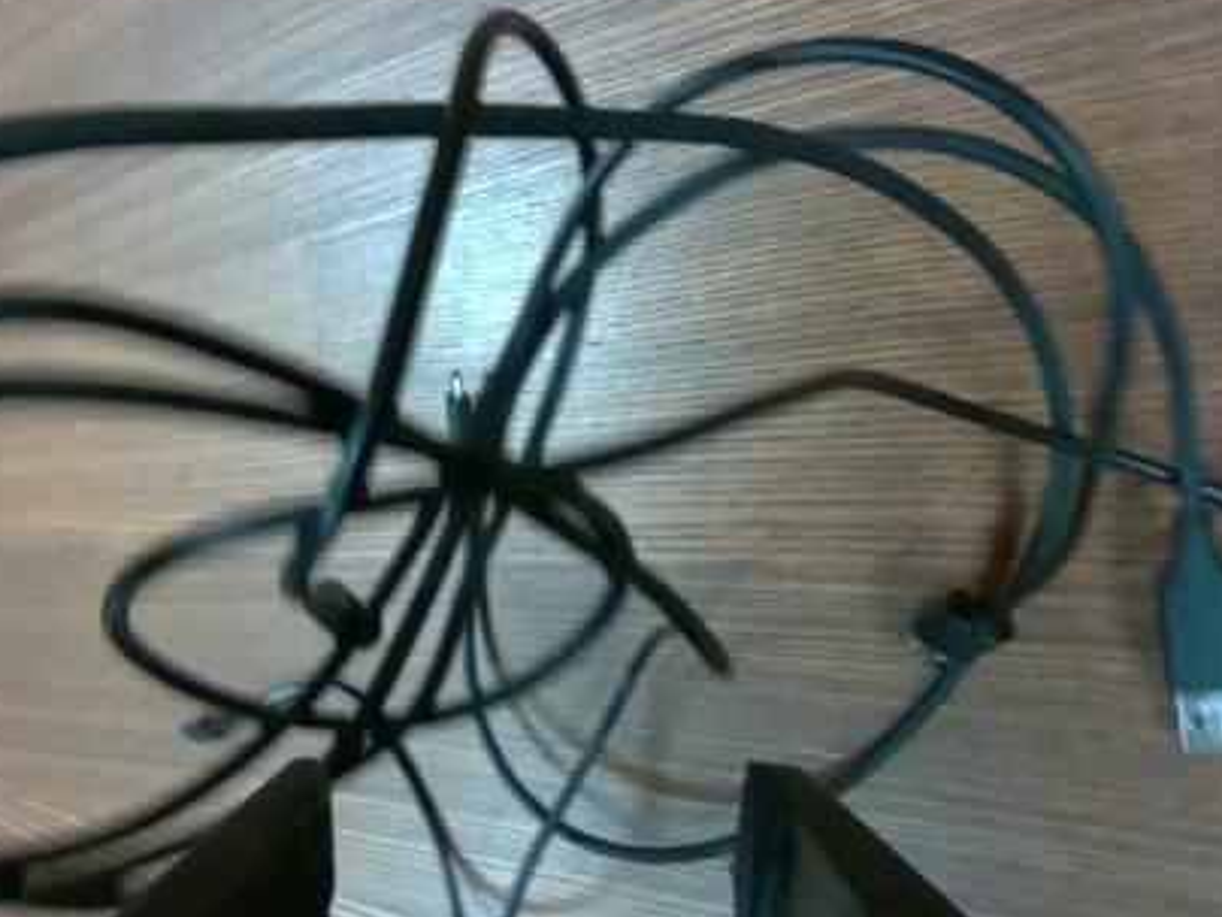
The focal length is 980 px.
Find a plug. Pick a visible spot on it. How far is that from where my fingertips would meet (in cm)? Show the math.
Where the fingertips would meet: pixel (547, 809), depth ≈ 9.5 cm
Plug: pixel (1202, 591), depth ≈ 18.9 cm
Forward = object depth - fingertip depth = 18.9 - 9.5 = 9.4 cm
Right of the fingertips ≈ 12.7 cm
Down from the fingertips ≈ -0.7 cm
Total distance = √(forward² + right² + down²) = √(9.4² + 12.7² + (-0.7)²) = 15.8 cm
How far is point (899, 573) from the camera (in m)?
0.224
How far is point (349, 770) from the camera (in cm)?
32.6
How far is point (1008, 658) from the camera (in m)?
0.213
